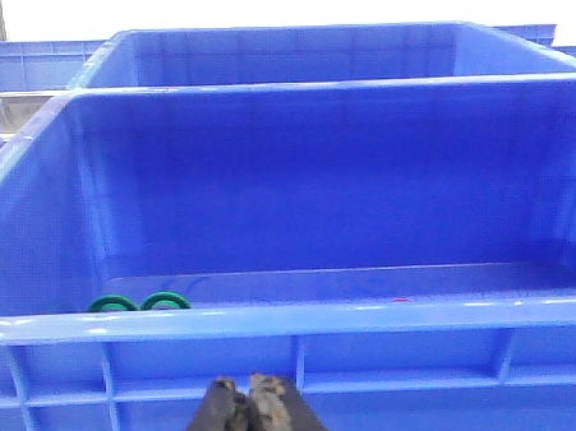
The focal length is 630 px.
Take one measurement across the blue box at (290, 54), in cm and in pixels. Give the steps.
Real span ≈ 42.6 cm
Edges: (90, 60), (548, 48)
Span in pixels = √((548 − 90)² + (60 − 48)²) = 458 px
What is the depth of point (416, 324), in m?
0.198
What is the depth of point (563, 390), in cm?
22.1
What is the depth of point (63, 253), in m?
0.408
